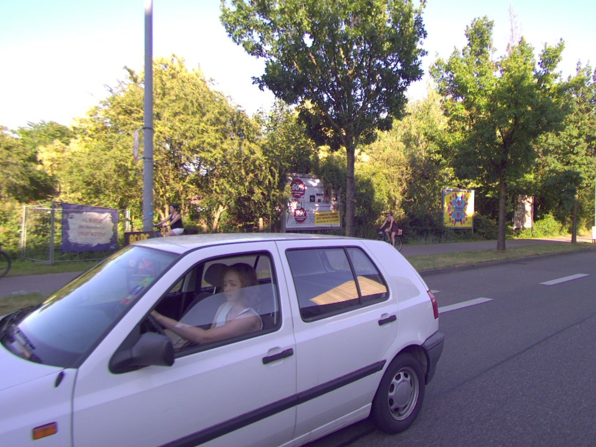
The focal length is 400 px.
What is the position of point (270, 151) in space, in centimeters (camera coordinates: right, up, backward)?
(-120, 309, -1795)

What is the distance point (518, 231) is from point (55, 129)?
35419mm

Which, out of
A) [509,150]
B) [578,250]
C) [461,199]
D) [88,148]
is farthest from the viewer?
[461,199]

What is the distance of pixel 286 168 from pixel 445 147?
821 cm

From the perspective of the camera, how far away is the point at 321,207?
21.5 m

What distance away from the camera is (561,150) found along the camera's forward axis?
25193 mm

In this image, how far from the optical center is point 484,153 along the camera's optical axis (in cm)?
1652

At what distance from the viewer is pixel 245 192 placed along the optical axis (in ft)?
59.3

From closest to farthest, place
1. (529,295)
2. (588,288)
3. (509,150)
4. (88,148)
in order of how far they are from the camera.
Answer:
(529,295) < (588,288) < (88,148) < (509,150)

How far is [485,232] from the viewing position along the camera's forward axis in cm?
2897

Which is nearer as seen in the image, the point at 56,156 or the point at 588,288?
the point at 588,288

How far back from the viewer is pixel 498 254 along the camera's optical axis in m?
15.9

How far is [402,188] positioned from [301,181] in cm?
696

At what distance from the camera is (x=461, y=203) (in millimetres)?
28819

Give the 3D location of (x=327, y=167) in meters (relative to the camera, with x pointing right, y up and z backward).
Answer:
(1.58, 2.86, -21.17)

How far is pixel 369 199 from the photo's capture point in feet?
70.3

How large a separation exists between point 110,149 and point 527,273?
45.9ft

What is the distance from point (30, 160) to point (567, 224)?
150 ft

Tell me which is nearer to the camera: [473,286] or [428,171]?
[473,286]

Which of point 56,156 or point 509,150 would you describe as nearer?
point 56,156

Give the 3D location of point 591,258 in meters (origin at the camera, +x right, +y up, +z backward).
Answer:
(11.78, -1.34, -15.44)

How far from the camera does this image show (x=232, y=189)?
53.6 ft

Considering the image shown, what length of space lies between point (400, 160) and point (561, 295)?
16.1 meters
